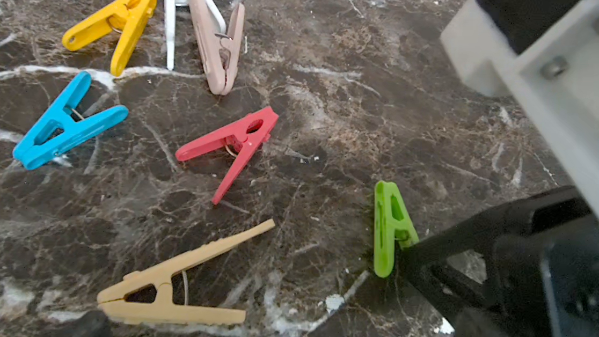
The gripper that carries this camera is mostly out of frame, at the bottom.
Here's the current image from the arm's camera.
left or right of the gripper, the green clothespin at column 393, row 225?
right
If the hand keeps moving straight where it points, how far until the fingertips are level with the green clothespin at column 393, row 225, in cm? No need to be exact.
8 centimeters
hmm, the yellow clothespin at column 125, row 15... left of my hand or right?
left
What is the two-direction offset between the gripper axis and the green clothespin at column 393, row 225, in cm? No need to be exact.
right: 6 centimeters; down: 4 centimeters
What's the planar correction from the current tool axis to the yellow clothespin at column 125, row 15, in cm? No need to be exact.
left: 8 centimeters; up: 5 centimeters
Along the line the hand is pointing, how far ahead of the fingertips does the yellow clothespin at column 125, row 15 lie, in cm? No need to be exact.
14 centimeters
